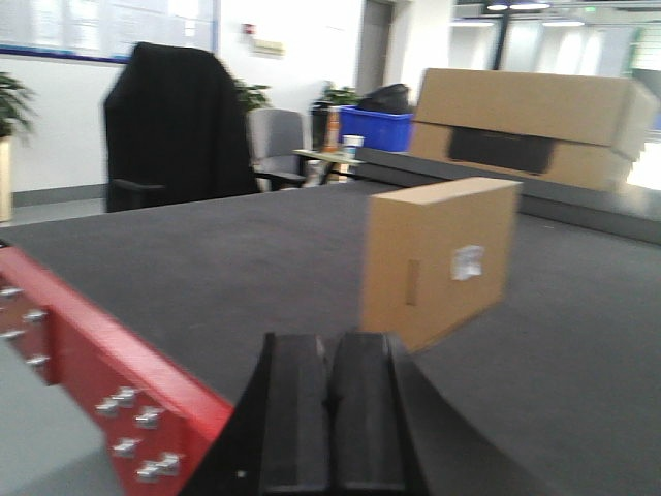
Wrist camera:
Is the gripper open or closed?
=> Closed, or nearly so
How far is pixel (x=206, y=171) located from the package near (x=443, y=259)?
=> About 146.6 cm, straight-line.
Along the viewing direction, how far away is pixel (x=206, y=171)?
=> Roughly 183.0 cm from the viewpoint.
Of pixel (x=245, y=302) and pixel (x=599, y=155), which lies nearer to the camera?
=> That would be pixel (x=245, y=302).
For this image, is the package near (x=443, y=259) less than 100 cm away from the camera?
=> Yes.
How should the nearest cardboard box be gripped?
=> Grip it gently across its narrow side so the cardboard isn't crushed.
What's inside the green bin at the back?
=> The bin at the back is blue, not green, and something black is sitting in or on it.
